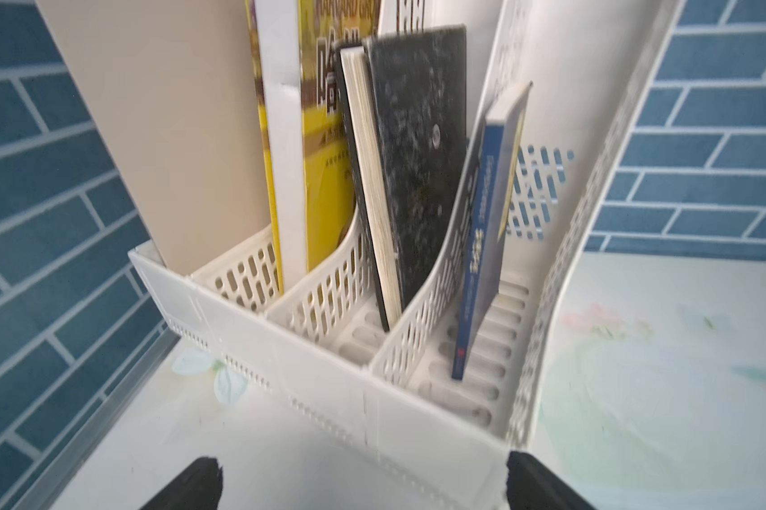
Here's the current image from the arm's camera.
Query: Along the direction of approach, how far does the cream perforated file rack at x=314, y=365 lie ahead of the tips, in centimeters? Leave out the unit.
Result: 8.2
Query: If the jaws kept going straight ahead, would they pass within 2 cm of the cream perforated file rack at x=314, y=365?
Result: No
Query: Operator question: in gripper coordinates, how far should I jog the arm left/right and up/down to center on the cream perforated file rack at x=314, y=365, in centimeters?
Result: left 3.0, down 3.7
